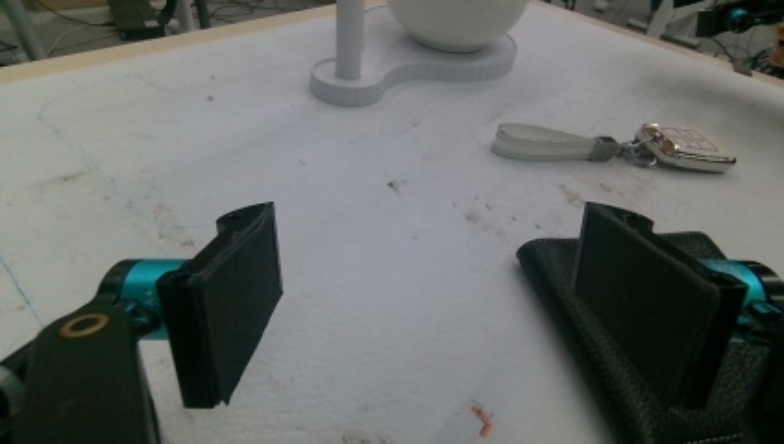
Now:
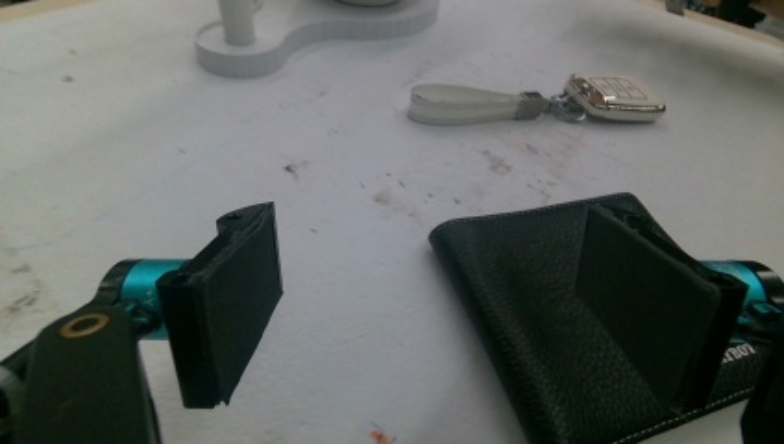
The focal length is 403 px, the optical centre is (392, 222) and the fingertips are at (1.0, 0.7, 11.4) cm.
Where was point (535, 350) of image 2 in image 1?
[617, 351]
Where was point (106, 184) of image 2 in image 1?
[244, 183]
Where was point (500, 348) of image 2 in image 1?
[586, 349]
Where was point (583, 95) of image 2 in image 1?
[654, 143]
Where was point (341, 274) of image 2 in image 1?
[439, 276]
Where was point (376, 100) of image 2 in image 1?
[462, 134]
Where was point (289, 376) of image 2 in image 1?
[399, 354]
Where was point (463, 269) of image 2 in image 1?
[550, 280]
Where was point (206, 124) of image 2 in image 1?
[320, 143]
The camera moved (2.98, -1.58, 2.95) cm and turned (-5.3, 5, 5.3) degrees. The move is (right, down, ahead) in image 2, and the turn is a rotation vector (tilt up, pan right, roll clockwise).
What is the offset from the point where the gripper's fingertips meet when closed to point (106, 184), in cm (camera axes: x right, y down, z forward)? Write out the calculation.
In image 1: (244, 183)
Lens distortion: small
Without the rotation = (244, 183) rotated by (5.3, -5, -5.3) degrees = (196, 159)
Shift in x = 196 - 106 = 90 px
Pixels from centre = 196 - 392 = -196 px
Depth = (focal length × move right - pixels from centre × move ahead) / shift = (403 × 2.98 - (-196) × 2.95) / 90 = (1200.94 - (-578.2)) / 90 = 1779.14 / 90 = 19.8 cm
Right of the camera ≈ -14.2 cm
Down from the camera ≈ -1.9 cm
Offset = (right, down, depth) - fingertips = (-14.2, -1.9, 19.8) - (1.0, 0.7, 11.4) = (-15.2, -2.6, 8.4) cm
Would the fingertips close on that exact spot? no
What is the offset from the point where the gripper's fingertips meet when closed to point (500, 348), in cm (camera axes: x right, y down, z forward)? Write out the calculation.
In image 1: (586, 349)
Lens distortion: small
Without the rotation = (586, 349) rotated by (5.3, -5, -5.3) degrees = (549, 290)
Shift in y = 290 - 348 = -58 px
Pixels from centre = 290 - 222 = 68 px
Depth = (focal length × move down - pixels from centre × move ahead) / shift = (403 × (-1.58) - 68 × 2.95) / (-58) = (-636.74 - 200.6) / (-58) = -837.34 / (-58) = 14.4 cm
Right of the camera = (x - centre x) × depth / focal length = (500 - 392) × 14.4 / 403 = 3.9 cm
Down from the camera = (y - centre y) × depth / focal length = (348 - 222) × 14.4 / 403 = 4.5 cm
Offset = (right, down, depth) - fingertips = (3.9, 4.5, 14.4) - (1.0, 0.7, 11.4) = (2.9, 3.8, 3.0) cm
Would the fingertips close on that exact spot? no
